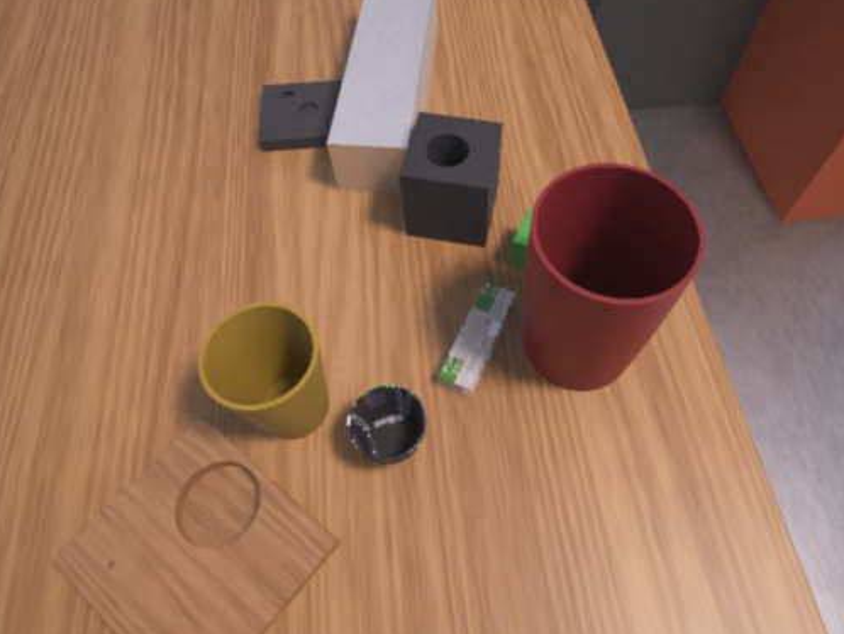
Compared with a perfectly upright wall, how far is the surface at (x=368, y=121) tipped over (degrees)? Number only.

90

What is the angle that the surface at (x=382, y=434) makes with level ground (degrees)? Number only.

0

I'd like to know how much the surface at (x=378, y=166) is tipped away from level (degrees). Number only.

90

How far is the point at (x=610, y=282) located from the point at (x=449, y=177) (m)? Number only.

0.14

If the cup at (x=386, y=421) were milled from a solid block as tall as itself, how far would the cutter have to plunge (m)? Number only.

0.04

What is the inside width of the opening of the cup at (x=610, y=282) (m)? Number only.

0.09

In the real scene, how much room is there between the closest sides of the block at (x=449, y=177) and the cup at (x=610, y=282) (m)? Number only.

0.06

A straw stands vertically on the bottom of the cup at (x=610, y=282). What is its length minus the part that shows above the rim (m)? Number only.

0.14

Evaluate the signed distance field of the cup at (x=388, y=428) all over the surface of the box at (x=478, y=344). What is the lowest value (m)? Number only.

0.03

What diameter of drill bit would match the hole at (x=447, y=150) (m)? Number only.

0.03

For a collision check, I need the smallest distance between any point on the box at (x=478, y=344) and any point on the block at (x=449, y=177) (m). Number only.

0.04

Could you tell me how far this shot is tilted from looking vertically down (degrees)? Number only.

28

